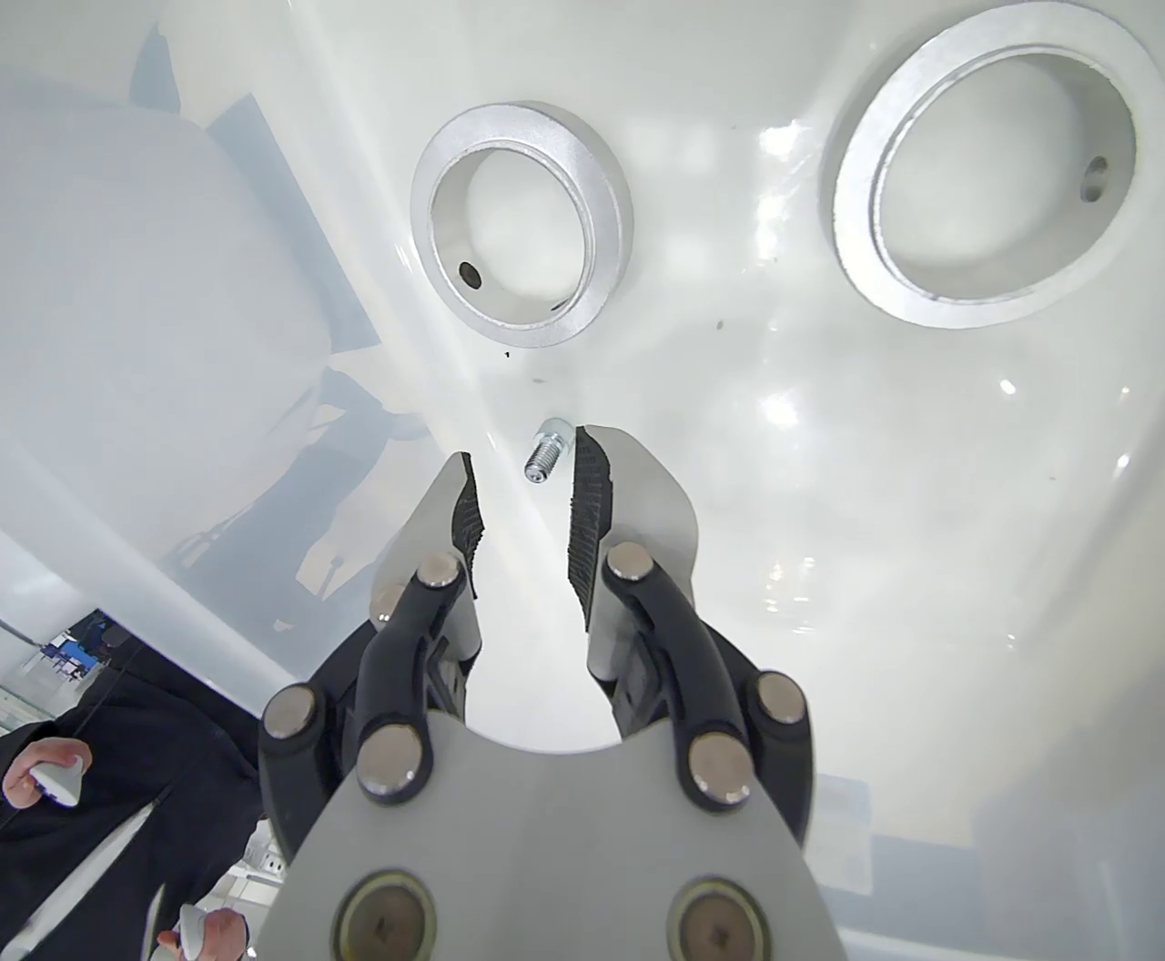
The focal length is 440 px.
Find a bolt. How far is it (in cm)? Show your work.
Location: (545, 449)
Endpoints: (526, 479), (568, 423)
Size in pixels = √((568 - 526)² + (479 - 423)²) = 70 px
Real size ≈ 2.3 cm
Depth = focal length · real size / size in pixels = 440 · 2.3 / 70 = 14.5 cm
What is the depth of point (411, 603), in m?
0.08
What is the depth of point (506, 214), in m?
0.10
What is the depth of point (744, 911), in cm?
4.4
